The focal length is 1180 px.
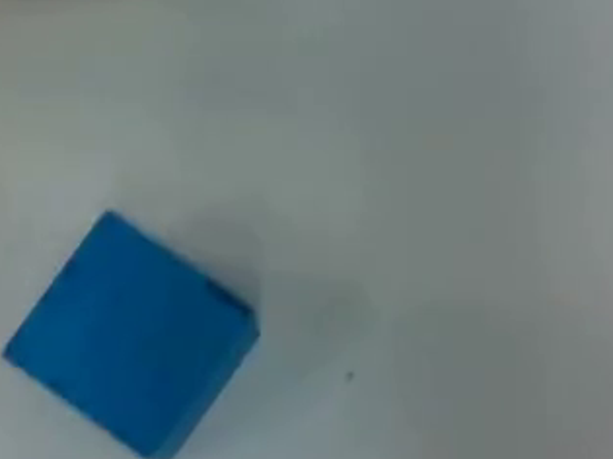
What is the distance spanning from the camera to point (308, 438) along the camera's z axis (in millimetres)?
351

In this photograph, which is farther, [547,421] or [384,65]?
[384,65]

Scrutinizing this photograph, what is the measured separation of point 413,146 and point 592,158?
53 millimetres

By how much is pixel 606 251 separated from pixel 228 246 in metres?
0.11

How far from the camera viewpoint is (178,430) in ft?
1.05

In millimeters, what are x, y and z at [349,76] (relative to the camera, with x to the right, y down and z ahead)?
(13, -48, 379)

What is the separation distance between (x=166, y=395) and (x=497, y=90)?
5.69 inches

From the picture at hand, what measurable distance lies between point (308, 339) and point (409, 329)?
30 millimetres

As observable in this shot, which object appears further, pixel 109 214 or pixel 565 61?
pixel 565 61

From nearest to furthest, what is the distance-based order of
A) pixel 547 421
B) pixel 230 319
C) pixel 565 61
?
pixel 230 319 < pixel 547 421 < pixel 565 61

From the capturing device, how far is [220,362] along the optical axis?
1.044ft

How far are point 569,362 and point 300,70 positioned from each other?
0.12 m

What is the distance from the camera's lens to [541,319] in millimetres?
359

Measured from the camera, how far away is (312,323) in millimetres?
359

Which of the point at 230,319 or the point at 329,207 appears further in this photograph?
the point at 329,207

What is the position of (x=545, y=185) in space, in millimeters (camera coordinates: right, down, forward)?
(72, -13, 369)

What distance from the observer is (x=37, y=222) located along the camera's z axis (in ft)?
1.21

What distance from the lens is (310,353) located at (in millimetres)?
357

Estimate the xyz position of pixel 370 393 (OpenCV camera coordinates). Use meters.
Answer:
(0.019, 0.049, 0.354)

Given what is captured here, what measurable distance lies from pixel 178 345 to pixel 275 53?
0.367 feet

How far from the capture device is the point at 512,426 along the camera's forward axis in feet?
1.15

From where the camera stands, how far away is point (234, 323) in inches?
12.51

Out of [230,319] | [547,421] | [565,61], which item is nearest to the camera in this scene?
[230,319]
